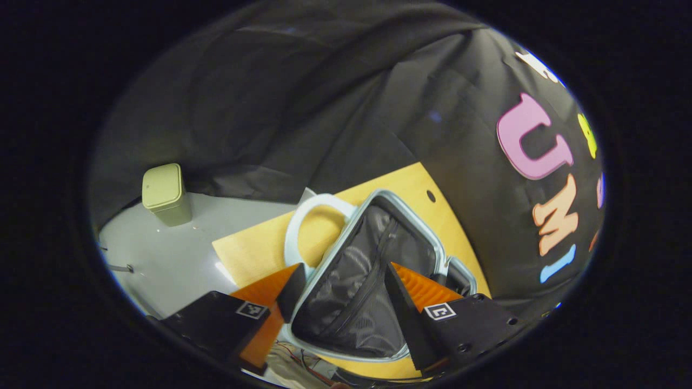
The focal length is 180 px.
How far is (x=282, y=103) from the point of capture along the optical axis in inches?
17.13

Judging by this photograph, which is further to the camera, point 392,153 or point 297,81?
point 392,153

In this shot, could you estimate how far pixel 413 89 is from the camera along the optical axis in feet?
1.64

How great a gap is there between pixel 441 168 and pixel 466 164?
107mm

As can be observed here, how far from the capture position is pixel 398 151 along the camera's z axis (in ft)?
2.24

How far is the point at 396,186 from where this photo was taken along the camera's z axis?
1.468 ft

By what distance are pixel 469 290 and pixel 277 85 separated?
82.2 centimetres

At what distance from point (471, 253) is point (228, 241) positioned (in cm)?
81.8

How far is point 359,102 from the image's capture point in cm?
56.9

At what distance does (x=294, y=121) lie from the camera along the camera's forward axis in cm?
54.6

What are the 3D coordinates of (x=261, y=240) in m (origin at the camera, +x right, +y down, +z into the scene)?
(-0.100, 0.057, 0.182)

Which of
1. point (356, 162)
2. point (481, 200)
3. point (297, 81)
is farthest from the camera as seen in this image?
point (356, 162)

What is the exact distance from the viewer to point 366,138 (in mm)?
714

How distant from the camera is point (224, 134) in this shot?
0.43 meters

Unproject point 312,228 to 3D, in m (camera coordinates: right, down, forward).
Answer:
(-0.048, 0.050, 0.241)

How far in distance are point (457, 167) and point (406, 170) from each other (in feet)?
0.73

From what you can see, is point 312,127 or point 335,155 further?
point 335,155

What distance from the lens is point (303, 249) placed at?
0.22m

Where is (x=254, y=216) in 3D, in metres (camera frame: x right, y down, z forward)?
(-0.469, 0.111, 0.799)

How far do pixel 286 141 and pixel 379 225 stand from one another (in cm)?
56.0

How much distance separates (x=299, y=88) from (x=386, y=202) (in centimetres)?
44.9

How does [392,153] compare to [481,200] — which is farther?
[392,153]

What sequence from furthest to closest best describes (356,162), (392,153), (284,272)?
(356,162) > (392,153) > (284,272)
